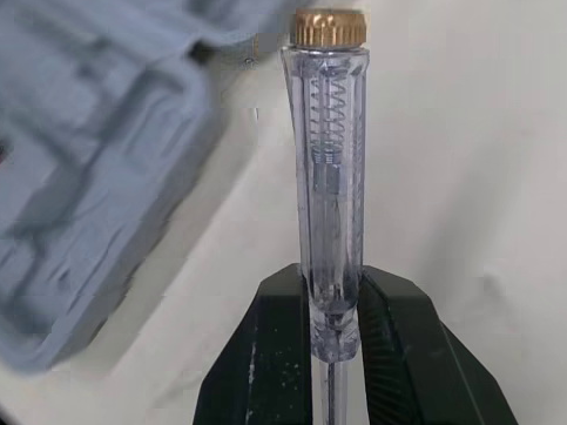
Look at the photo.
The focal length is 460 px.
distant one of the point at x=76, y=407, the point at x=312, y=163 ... point at x=76, y=407
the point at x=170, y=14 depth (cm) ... 15.4
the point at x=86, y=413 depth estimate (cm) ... 16.3
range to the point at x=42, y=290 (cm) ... 16.4
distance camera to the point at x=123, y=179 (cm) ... 16.2
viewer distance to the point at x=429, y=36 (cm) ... 14.4
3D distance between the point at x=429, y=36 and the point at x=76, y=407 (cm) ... 17.5
